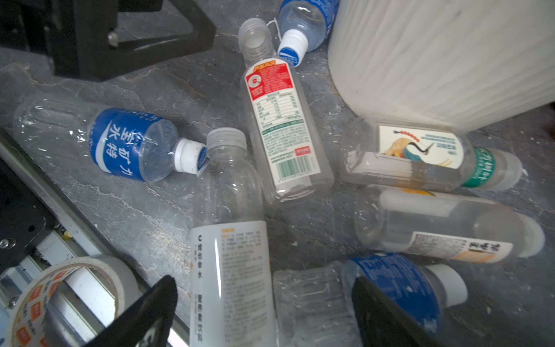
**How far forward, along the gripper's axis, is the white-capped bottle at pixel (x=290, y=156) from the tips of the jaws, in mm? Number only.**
85

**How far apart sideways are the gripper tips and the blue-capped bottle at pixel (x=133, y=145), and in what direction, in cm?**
11.0 to the left

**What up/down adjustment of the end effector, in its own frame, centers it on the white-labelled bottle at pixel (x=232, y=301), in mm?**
49 down

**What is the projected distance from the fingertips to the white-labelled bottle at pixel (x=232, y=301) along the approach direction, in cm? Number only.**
2.3

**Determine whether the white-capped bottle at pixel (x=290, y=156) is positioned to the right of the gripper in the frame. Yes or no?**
yes

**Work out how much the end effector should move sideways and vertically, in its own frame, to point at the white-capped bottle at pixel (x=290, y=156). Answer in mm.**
22 to the right, then 28 up

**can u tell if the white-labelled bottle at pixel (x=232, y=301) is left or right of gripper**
left

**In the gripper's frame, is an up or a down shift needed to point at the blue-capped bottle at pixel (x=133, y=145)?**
up

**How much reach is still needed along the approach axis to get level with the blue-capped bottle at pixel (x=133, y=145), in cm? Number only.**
9.9

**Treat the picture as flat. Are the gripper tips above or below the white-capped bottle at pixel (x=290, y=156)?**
below

